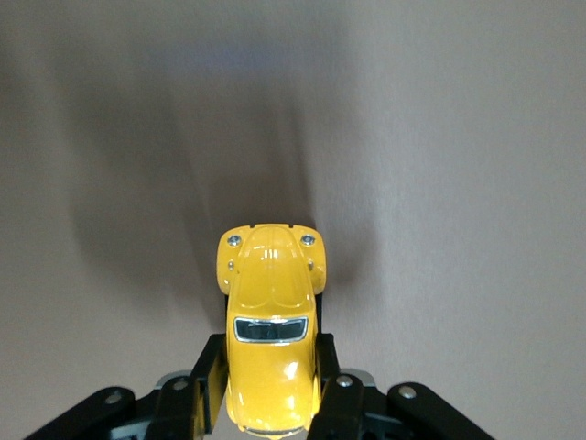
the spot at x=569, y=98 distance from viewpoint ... 146 mm
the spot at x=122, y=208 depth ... 158 mm
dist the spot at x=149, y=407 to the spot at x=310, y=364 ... 57 mm
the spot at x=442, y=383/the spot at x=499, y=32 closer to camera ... the spot at x=499, y=32
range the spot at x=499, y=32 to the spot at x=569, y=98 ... 41 mm
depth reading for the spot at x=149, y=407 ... 111 mm
